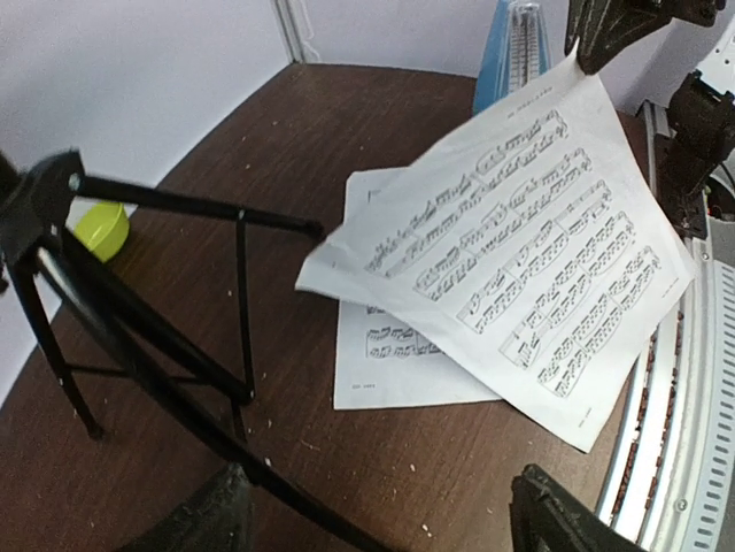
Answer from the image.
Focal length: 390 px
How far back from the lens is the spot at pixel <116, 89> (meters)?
about 0.455 meters

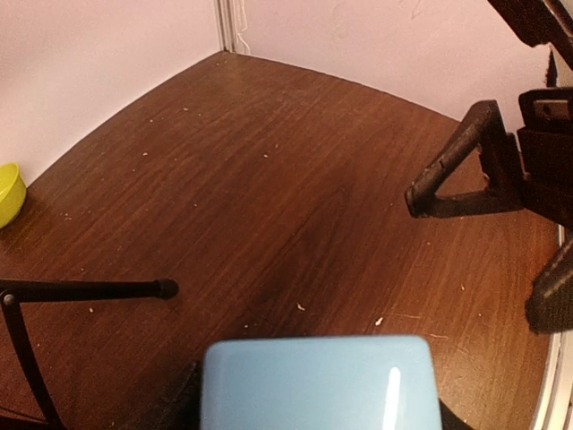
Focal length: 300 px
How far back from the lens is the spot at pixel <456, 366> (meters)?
about 0.213 meters

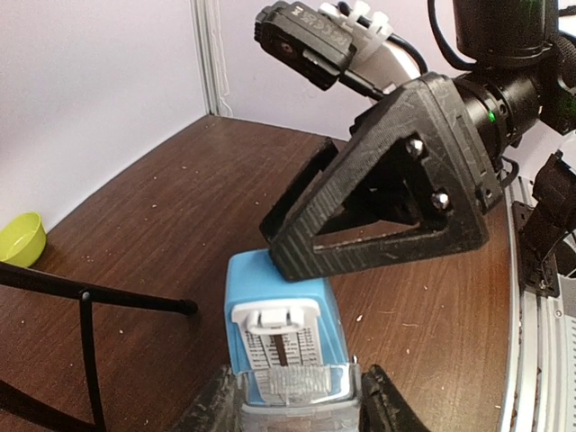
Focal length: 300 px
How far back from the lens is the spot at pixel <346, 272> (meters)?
about 0.111 meters

